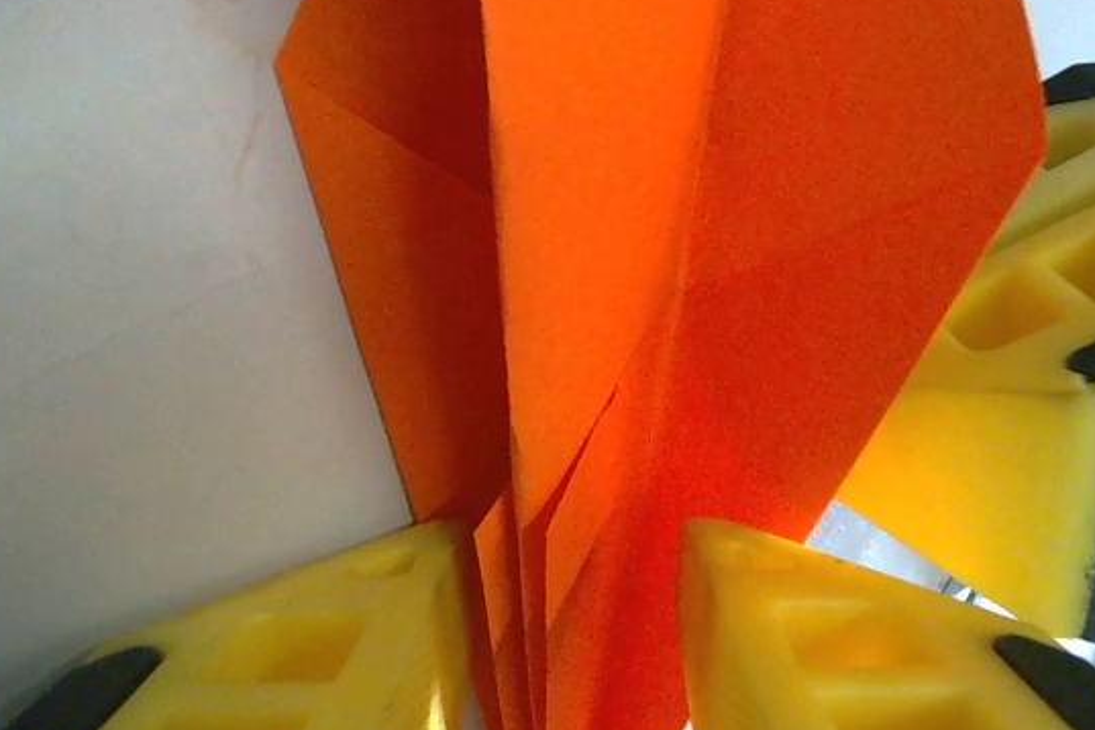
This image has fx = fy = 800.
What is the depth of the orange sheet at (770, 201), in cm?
7.5
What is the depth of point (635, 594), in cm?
10.0
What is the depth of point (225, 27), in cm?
6.6
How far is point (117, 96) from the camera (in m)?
0.061
